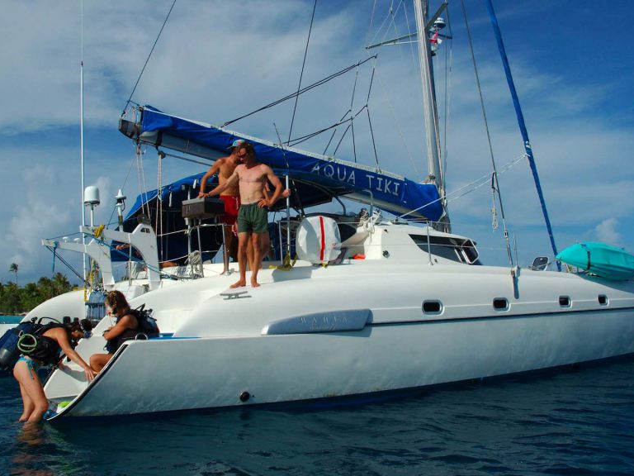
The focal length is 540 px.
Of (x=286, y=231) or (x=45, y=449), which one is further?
(x=286, y=231)

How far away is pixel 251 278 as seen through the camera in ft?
18.7

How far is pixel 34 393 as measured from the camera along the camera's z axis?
4.81 m

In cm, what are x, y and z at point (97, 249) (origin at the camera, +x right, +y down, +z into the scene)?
(-332, 18, 824)

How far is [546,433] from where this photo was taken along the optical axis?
4.58 metres

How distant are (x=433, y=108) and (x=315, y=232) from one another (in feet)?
13.0

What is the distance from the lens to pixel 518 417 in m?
5.04

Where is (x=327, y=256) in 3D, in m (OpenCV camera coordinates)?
(0.12, 0.21, 6.21)

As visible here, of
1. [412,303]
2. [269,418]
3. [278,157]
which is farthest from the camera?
[278,157]

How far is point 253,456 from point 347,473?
2.35 ft

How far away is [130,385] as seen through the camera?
14.9 feet

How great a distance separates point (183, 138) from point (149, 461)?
4.31 metres

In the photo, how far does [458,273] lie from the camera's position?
21.4ft

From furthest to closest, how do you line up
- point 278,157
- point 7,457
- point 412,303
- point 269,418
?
point 278,157, point 412,303, point 269,418, point 7,457

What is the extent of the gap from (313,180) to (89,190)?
10.5 feet

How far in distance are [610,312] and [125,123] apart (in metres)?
7.12

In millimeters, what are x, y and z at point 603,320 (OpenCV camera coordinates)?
(3999, 1148, 7626)

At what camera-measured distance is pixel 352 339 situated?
5.36 metres

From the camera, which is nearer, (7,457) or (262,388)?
(7,457)

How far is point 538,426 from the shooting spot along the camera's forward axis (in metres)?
4.78

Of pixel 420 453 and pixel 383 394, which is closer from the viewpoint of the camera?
pixel 420 453

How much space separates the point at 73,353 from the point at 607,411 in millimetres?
5136

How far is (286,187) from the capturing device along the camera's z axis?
6296 mm
